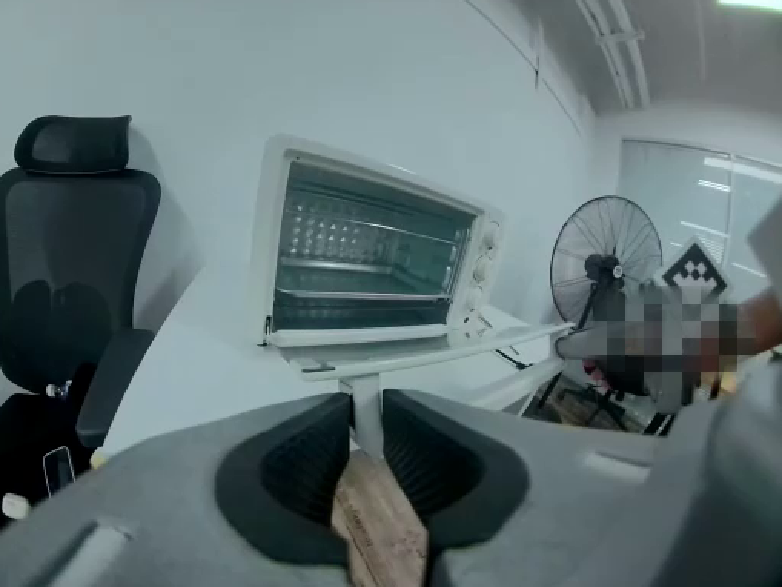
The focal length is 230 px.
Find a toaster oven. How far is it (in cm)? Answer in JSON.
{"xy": [361, 251], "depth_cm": 56.8}
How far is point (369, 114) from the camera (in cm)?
67.5
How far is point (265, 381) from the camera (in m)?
0.247
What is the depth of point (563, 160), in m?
1.298
